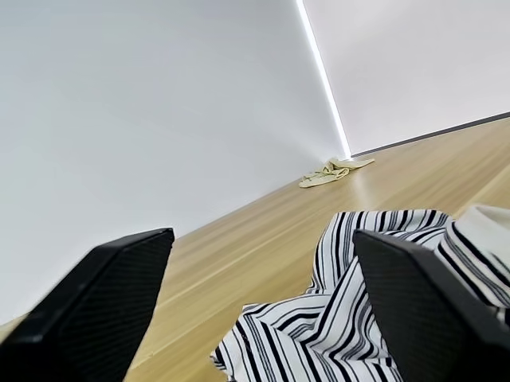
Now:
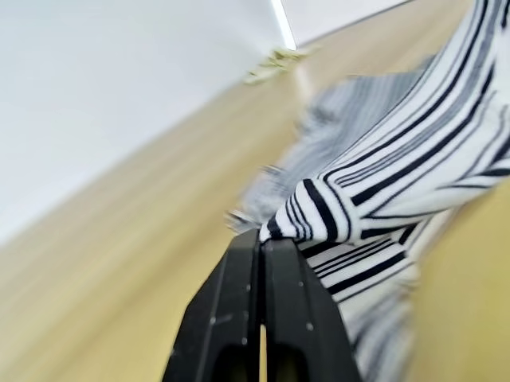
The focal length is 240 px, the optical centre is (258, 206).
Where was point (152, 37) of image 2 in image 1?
[221, 145]
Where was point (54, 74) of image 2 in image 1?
[135, 168]
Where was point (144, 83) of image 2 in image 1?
[206, 180]
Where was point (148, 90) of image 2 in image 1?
[208, 185]
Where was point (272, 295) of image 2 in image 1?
on the gripper
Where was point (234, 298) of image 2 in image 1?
on the gripper
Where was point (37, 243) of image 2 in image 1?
hidden
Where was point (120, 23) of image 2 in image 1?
[198, 134]
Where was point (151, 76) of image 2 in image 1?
[213, 174]
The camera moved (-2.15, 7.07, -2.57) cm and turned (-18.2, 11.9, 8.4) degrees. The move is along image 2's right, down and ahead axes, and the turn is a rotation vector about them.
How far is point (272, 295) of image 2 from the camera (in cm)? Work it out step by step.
In image 1: it moves with the camera, so can't triangulate
Depth by eye ~ 6.3 cm
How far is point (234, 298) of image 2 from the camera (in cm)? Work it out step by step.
In image 1: it moves with the camera, so can't triangulate
Depth by eye ~ 6.2 cm
